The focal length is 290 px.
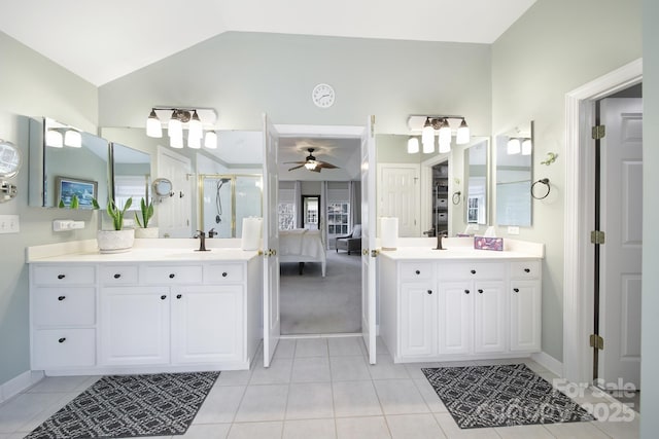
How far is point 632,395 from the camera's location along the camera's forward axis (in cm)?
195

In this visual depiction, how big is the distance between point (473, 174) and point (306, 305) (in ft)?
8.47

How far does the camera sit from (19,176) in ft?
6.62

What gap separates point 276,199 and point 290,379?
153cm

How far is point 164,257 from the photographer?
7.63ft

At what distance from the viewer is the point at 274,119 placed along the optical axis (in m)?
2.80

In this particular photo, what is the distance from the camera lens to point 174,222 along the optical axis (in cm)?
285

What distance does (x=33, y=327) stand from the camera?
82.4 inches

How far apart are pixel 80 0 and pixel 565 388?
4269mm

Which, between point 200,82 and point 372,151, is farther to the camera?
point 200,82

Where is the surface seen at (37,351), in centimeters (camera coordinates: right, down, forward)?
(-213, 96, 210)

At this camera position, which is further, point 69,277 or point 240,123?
point 240,123

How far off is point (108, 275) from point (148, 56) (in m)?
1.96

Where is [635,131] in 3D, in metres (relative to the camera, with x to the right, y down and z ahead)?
(2.09, -0.60, 1.96)

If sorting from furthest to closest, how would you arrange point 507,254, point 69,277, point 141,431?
point 507,254 → point 69,277 → point 141,431

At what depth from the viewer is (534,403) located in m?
1.87

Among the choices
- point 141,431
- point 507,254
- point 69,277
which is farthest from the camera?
point 507,254

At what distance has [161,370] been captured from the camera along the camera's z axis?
7.28 feet

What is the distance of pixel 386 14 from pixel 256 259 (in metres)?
2.48

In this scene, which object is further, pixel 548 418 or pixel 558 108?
pixel 558 108

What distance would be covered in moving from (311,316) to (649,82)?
128 inches

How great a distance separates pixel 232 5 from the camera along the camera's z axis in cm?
246

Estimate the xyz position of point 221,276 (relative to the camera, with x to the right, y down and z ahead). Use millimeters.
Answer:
(-827, 435, 2209)
